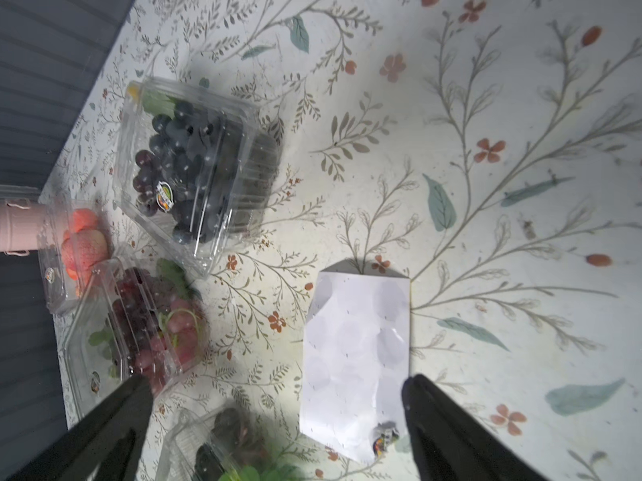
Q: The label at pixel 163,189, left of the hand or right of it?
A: Left.
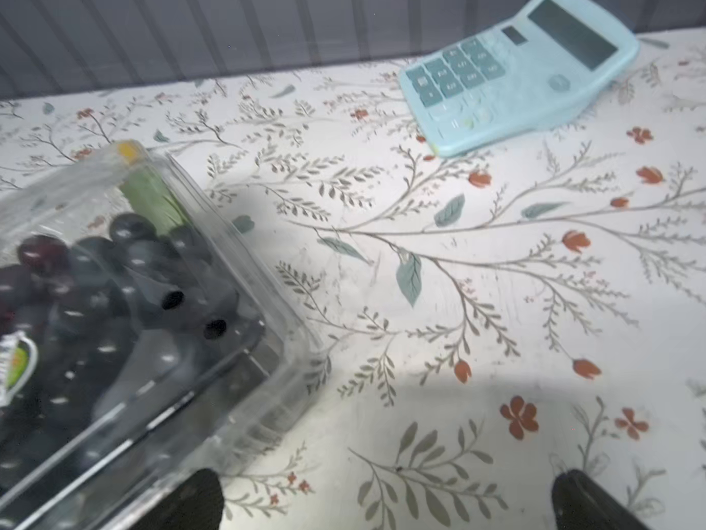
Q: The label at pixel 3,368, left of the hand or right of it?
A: Left.
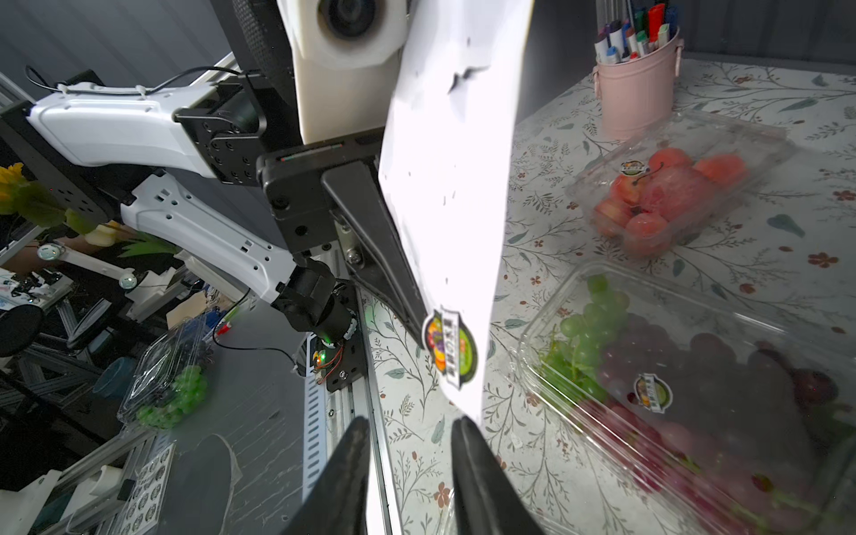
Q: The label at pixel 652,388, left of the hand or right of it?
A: Right.
